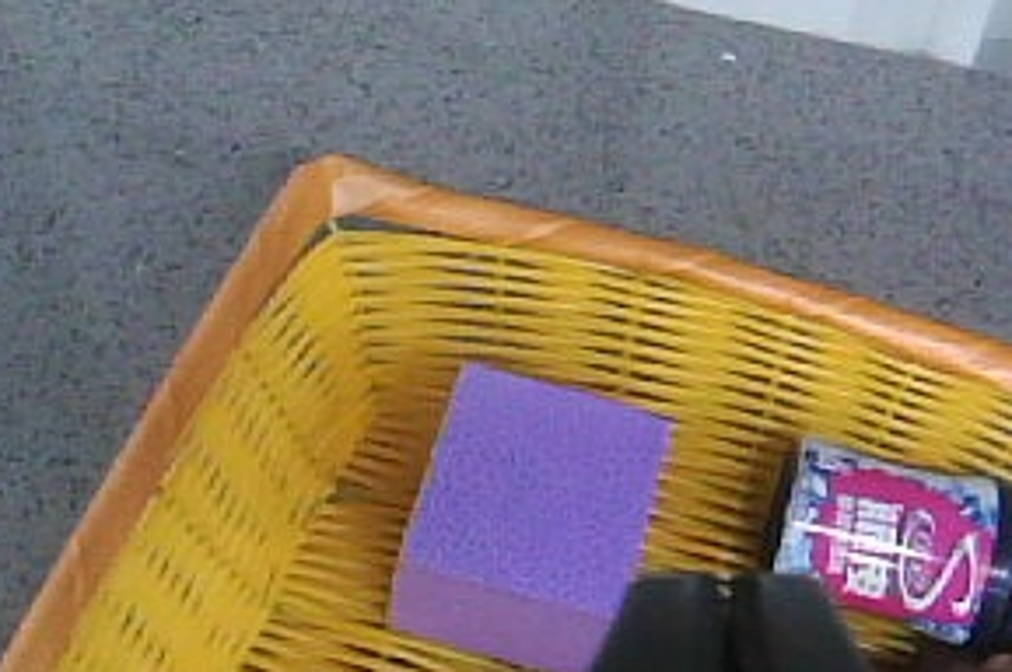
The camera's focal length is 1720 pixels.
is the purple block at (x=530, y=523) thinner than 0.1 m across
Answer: Yes.
